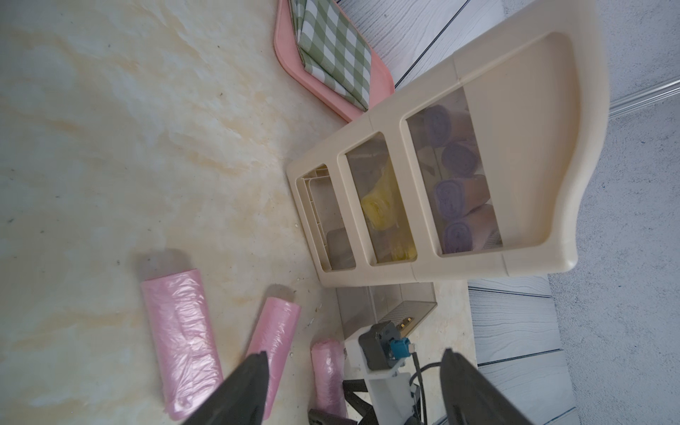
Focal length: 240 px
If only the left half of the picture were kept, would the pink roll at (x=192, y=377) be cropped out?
no

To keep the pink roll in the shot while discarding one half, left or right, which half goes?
right

